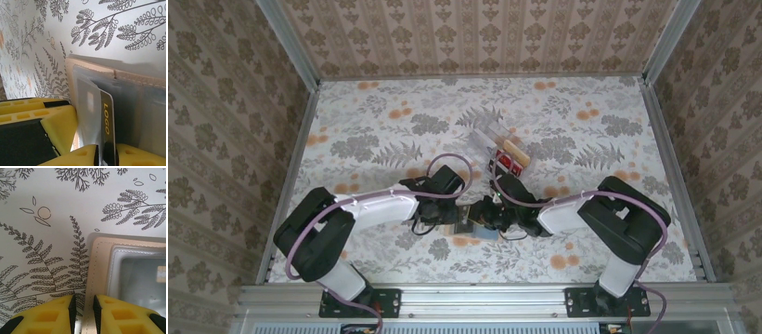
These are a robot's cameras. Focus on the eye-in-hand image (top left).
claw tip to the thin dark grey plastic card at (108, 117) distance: 21 mm
